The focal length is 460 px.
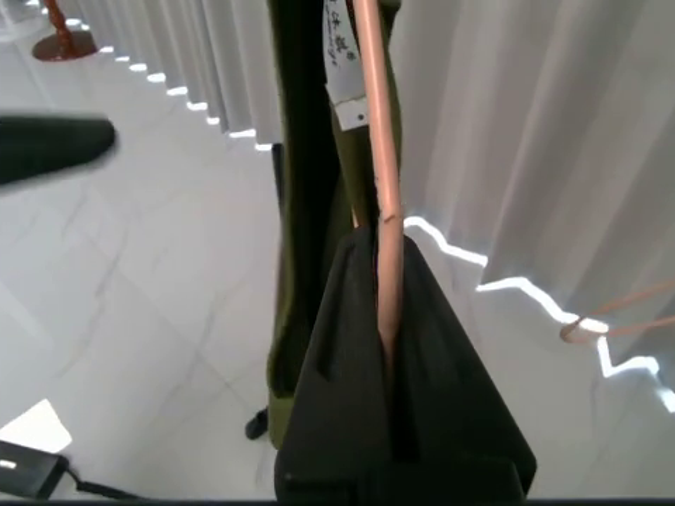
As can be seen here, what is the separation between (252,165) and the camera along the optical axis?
190.9cm

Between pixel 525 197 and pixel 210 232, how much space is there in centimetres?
105.5

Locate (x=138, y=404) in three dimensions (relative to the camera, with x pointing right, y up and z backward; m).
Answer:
(-0.527, -0.400, -1.189)

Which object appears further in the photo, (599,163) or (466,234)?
(466,234)

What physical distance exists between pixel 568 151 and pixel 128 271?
136.6 cm

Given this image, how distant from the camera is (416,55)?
122.8 cm

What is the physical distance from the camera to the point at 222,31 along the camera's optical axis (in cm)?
176.9

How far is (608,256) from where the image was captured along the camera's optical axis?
115.2 centimetres

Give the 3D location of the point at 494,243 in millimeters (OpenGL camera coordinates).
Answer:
(468, 27, -1360)

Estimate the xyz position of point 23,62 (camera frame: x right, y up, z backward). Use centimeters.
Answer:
(-184.9, 112.2, -261.6)

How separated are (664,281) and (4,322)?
5.916 feet

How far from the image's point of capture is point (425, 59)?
1218mm

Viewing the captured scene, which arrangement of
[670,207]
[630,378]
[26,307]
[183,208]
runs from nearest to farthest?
1. [670,207]
2. [630,378]
3. [26,307]
4. [183,208]

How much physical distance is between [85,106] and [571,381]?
2.429m

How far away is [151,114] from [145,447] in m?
1.643

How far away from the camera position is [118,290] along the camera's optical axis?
1467 mm

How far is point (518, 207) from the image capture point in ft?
4.086

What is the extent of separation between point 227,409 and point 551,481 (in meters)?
0.808

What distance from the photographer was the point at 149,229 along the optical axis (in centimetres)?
165.7

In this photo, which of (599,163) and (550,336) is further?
(550,336)

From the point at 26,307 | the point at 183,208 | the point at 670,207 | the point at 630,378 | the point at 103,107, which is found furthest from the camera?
the point at 103,107

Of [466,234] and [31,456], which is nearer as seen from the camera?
[31,456]

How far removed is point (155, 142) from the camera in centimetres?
203.3
